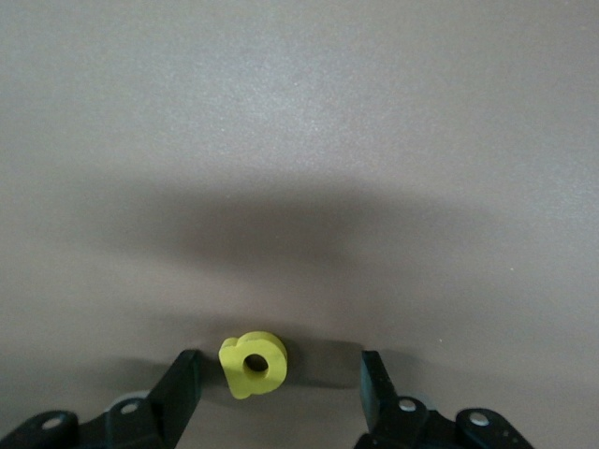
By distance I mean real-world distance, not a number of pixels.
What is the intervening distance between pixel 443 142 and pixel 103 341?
0.521 feet

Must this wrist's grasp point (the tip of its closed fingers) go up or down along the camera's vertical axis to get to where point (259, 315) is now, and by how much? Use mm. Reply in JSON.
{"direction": "up", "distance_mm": 26}

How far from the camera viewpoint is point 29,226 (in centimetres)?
13.8

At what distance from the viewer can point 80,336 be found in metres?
0.147

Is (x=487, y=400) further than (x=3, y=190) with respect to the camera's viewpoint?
Yes

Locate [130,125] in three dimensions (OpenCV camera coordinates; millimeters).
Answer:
(-64, -38, 133)

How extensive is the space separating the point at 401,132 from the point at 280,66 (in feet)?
0.170

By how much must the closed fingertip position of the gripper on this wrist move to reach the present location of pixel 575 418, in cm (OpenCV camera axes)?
(13.7, 2.6, 0.3)

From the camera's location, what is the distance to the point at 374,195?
0.143m

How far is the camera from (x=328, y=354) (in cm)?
15.5

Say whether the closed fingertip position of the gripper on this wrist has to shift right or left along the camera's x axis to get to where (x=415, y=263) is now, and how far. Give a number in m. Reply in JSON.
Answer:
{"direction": "right", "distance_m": 0.057}

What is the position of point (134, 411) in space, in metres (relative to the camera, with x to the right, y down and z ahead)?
(-0.051, 0.055, 0.108)

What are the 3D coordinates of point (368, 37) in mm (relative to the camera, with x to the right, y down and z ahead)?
(24, -70, 132)

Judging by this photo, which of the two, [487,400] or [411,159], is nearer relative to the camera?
[411,159]

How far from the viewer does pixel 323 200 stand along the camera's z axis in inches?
5.62

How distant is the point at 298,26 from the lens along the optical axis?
0.428 ft

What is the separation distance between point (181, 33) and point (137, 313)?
109 mm

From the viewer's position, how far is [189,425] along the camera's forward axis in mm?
158

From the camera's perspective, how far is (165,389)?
123 mm

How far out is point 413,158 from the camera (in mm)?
142

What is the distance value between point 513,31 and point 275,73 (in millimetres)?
91

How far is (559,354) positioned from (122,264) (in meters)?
0.192

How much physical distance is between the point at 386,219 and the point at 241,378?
0.087 metres

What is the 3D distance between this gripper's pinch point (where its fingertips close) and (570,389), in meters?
0.133
